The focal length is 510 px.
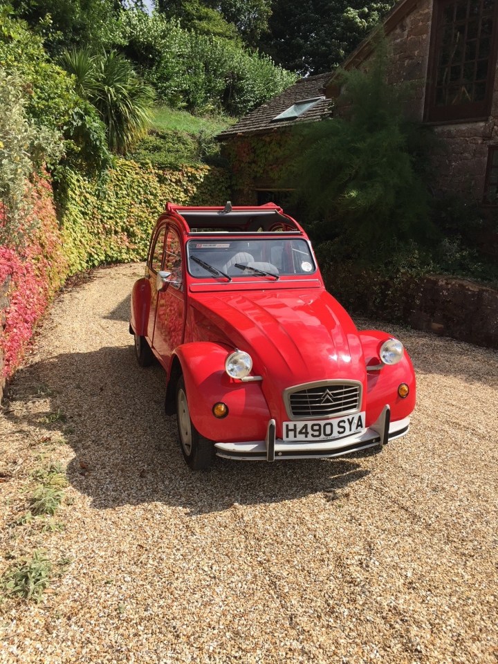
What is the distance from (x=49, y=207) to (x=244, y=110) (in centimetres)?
2059

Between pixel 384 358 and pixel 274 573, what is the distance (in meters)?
1.84

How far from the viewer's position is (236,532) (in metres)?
3.28

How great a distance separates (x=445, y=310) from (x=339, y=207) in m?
2.61

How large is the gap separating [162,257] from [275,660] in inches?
168

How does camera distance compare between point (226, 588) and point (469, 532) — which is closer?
point (226, 588)

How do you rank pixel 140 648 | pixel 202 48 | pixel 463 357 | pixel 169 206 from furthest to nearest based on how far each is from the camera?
pixel 202 48
pixel 463 357
pixel 169 206
pixel 140 648

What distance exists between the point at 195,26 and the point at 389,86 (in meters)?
26.0

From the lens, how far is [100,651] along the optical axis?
2395 mm

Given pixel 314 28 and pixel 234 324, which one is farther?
pixel 314 28

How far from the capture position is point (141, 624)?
2543 millimetres

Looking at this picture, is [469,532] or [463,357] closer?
[469,532]

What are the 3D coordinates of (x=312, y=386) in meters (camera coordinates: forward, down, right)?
(3.52, 0.37, 0.44)

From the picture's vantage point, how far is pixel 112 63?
1353 centimetres

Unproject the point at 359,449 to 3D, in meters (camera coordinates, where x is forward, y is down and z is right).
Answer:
(3.65, 0.84, 0.79)

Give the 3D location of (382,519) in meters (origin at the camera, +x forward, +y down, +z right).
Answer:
(3.44, 1.27, 0.90)

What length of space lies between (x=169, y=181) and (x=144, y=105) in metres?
2.58

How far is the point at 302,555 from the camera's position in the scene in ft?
10.1

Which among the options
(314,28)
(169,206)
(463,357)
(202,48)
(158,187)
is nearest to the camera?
(169,206)

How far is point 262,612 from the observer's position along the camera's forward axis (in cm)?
263

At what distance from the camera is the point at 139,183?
15.0 metres

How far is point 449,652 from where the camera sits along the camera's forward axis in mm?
2424

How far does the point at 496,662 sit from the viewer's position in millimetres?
2377
